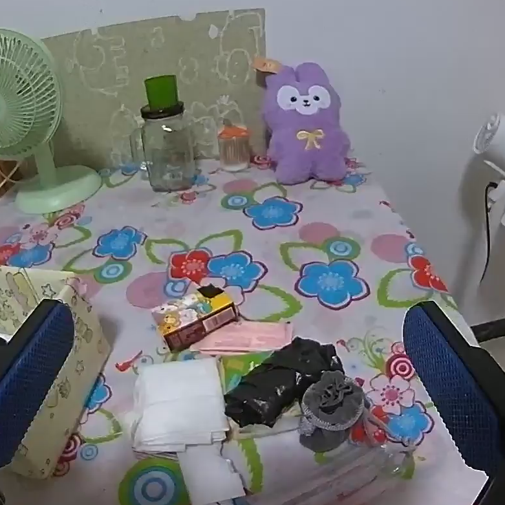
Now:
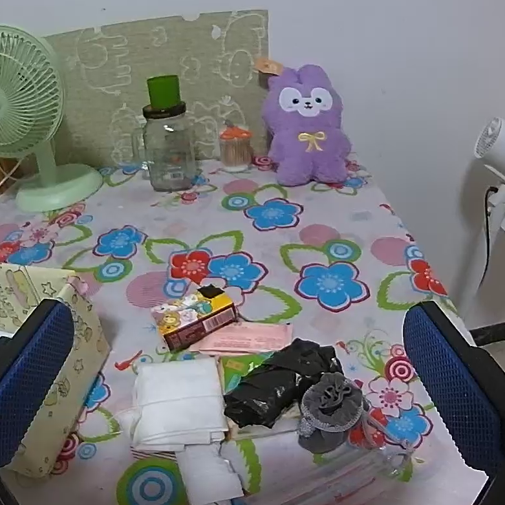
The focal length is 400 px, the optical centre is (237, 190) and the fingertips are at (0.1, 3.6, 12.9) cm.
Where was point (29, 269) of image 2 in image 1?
[29, 271]
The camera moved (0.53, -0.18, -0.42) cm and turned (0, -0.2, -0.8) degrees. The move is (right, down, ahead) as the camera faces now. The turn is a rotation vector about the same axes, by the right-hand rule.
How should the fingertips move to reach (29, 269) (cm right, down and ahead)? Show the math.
In image 1: (29, 271)
Lens distortion: too large to triangulate
Estimated depth ≈ 31.0 cm
Right of the camera ≈ -18.1 cm
Down from the camera ≈ 6.9 cm
Offset = (right, down, depth) − fingertips = (-18.1, 6.9, 31.0) − (0.1, 3.6, 12.9) = (-18.2, 3.3, 18.1) cm
Between the fingers? no
